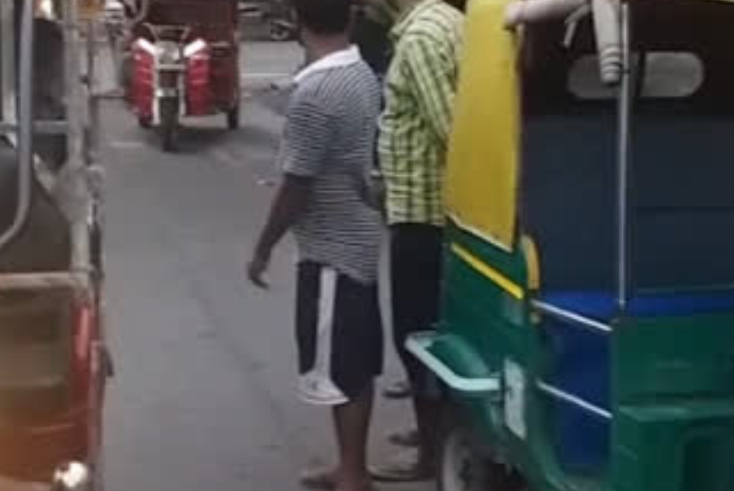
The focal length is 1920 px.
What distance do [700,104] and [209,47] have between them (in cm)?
1373

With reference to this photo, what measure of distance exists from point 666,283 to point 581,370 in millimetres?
440

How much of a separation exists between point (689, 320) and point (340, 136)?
4.65 feet

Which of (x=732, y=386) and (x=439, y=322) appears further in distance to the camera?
(x=439, y=322)

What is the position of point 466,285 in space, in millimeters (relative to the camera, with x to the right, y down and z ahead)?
(318, 128, 6116)

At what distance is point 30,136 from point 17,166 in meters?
0.12

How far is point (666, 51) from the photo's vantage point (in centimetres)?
569

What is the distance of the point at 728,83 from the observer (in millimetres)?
5784

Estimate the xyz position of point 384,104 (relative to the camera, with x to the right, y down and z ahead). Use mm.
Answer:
(59, -485, 6594)

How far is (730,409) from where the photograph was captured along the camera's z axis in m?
4.90

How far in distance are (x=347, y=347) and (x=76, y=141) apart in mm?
1483

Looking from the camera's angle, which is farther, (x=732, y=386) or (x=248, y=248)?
(x=248, y=248)

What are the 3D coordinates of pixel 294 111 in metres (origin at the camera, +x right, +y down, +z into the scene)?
(-0.23, -0.43, 6.17)

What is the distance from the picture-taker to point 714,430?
484cm

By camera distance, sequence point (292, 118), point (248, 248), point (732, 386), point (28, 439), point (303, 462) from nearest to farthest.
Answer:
point (28, 439)
point (732, 386)
point (292, 118)
point (303, 462)
point (248, 248)

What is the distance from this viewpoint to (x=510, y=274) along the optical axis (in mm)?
5613

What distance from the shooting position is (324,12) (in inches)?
246

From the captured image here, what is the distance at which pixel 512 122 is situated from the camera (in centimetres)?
561

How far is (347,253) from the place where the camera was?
6.25 meters

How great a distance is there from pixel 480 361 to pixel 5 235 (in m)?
2.56

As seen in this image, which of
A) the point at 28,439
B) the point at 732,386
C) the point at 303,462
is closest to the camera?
the point at 28,439

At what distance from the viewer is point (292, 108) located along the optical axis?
6.21 m

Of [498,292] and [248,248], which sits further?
[248,248]
